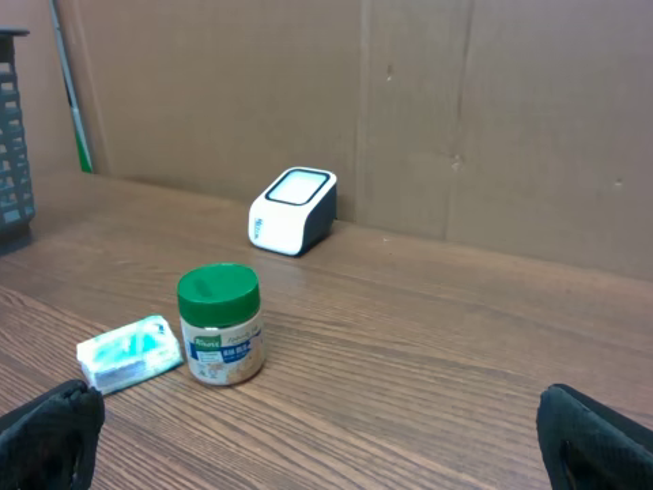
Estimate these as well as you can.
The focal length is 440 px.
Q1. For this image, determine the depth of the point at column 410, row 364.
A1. About 0.397 m from the camera.

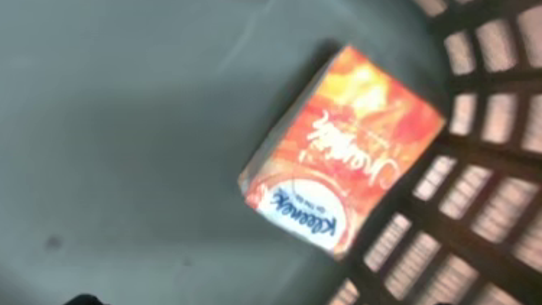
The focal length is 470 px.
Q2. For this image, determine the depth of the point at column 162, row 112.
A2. About 0.216 m from the camera.

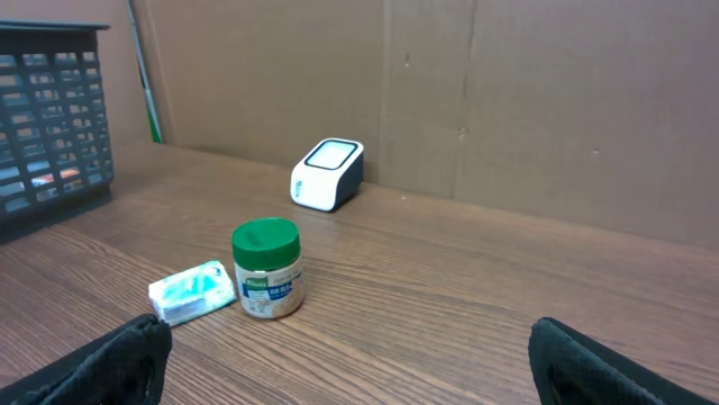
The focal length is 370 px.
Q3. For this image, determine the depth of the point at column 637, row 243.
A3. About 0.509 m from the camera.

